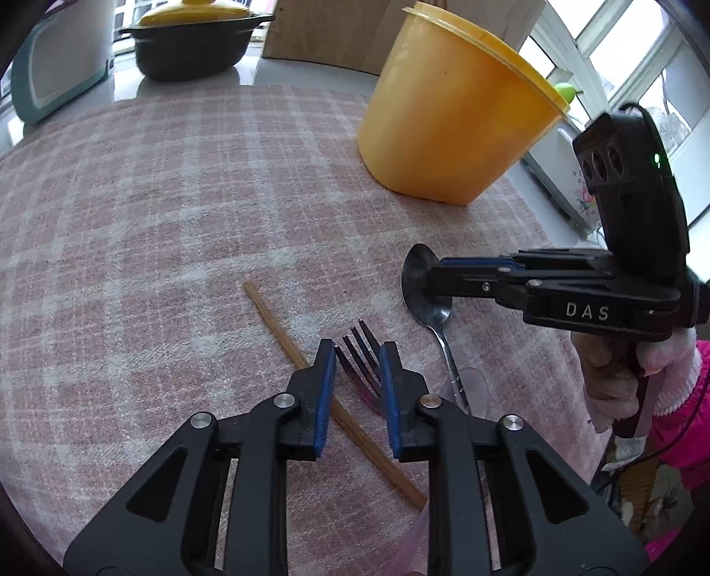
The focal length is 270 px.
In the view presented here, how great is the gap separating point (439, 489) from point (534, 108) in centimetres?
20.7

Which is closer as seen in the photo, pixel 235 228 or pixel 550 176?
pixel 235 228

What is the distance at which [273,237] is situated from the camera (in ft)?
0.49

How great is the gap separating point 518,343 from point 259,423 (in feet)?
0.64

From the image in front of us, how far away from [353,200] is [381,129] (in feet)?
0.20

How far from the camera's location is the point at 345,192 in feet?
0.62

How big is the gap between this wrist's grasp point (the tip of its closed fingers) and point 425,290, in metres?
0.06

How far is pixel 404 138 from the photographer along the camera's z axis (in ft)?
0.55

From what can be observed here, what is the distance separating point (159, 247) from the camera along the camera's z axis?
118mm

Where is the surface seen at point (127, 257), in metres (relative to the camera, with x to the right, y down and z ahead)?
(-0.122, -0.012, 0.108)

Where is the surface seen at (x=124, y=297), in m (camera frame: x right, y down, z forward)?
(-0.114, 0.009, 0.099)

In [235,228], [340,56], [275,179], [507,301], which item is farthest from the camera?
[340,56]

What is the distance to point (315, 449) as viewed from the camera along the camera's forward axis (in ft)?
0.21

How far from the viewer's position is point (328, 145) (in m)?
0.21

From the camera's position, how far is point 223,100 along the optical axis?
0.20 meters

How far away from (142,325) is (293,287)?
0.08 metres

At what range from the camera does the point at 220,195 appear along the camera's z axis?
5.82 inches

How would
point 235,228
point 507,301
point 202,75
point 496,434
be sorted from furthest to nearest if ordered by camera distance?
1. point 202,75
2. point 235,228
3. point 507,301
4. point 496,434

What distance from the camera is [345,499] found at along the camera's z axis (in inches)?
3.74

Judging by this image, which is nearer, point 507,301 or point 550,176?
point 507,301

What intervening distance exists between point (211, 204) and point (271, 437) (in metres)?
0.14

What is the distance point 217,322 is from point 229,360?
0.02 metres

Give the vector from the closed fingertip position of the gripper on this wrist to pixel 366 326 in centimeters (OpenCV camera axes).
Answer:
(0.6, -1.0, 1.3)

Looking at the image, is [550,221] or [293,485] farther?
[550,221]

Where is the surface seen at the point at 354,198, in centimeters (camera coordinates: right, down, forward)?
(-0.1, -5.7, 18.8)

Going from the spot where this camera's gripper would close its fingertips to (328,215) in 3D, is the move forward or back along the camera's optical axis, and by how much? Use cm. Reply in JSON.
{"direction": "forward", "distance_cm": 4.1}

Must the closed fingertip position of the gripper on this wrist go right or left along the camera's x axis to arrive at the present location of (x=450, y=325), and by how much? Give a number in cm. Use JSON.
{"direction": "right", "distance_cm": 6.1}
